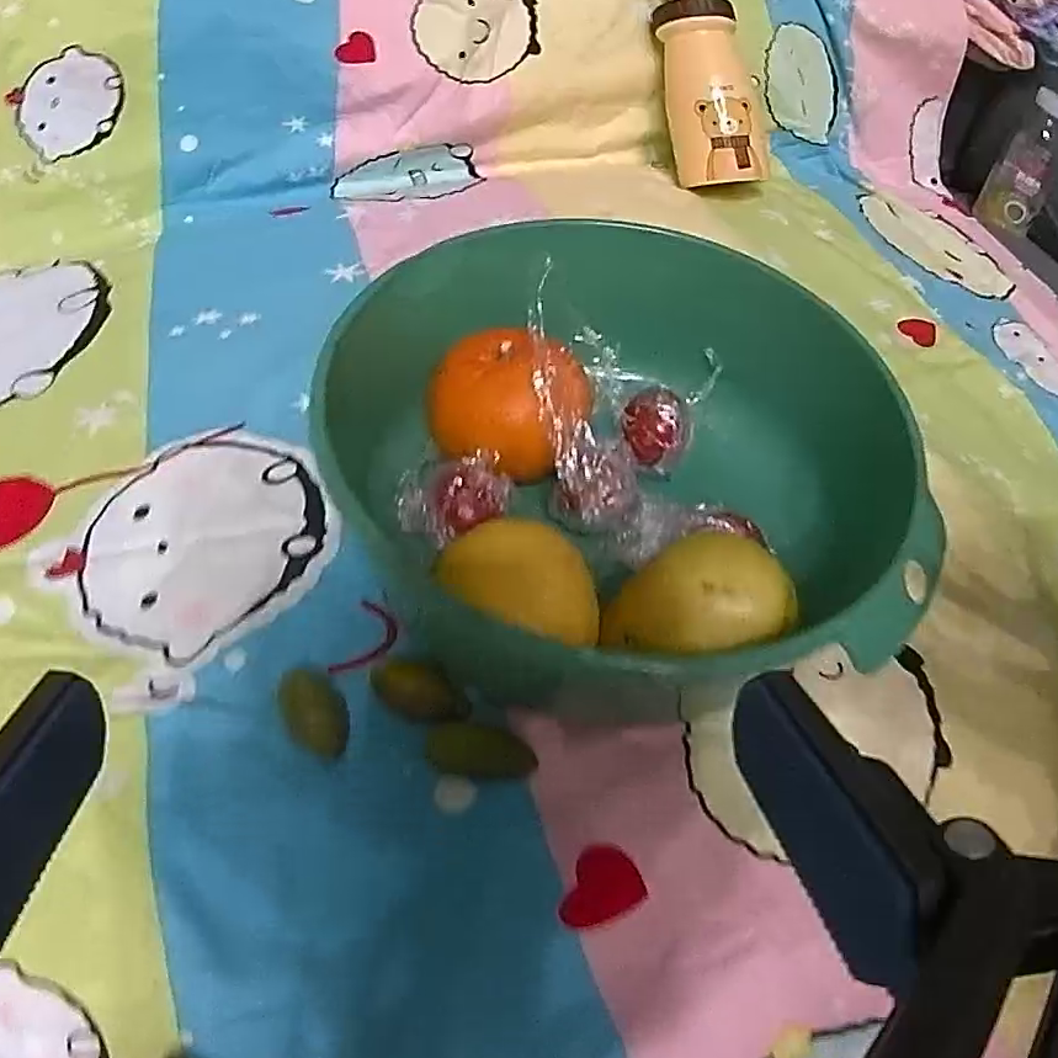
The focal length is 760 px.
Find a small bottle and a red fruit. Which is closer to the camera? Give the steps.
Small bottle: at (716, 116), depth ≈ 44.5 cm
Red fruit: at (654, 421), depth ≈ 29.0 cm
Comparison: 29.0 < 44.5
Closer to the camera: red fruit
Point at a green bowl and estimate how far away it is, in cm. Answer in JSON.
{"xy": [804, 439], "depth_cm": 28.4}
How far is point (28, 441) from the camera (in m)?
0.315
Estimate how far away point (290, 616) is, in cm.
25.8
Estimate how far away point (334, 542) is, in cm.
28.1
